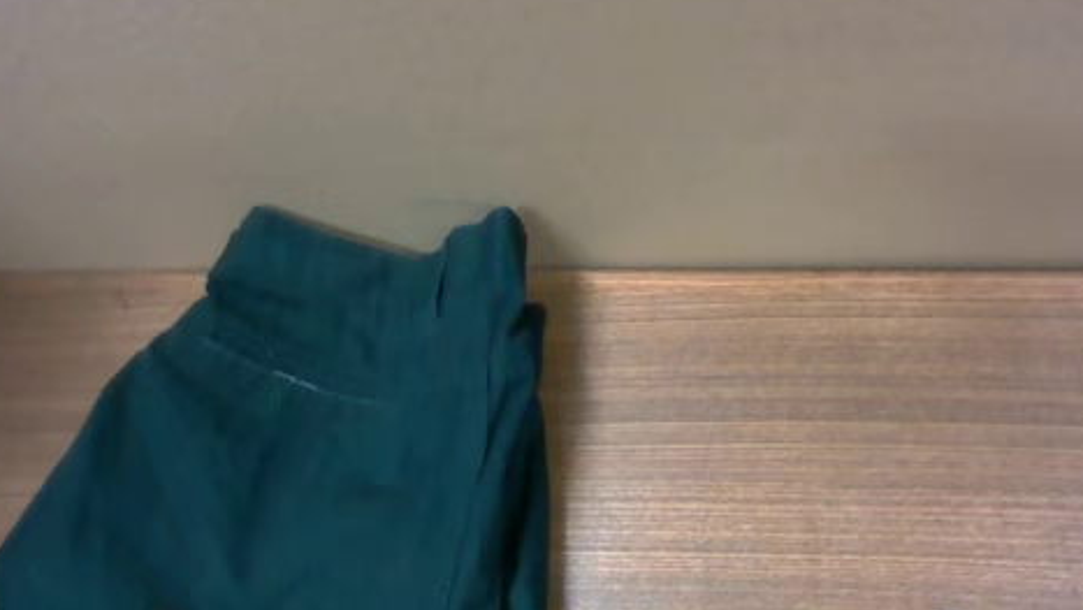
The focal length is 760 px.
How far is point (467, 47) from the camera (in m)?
0.331
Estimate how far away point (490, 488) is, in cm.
36.0
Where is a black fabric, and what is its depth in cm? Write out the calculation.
Location: (291, 499)
Edge pixels: (45, 485), (546, 485)
Span in the image = 546 − 45 = 501 px
Actual span ≈ 26.4 cm
Distance from the camera = focal length × actual span / span in the image = 760 × 26.4 / 501 = 40.0 cm
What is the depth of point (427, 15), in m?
0.317
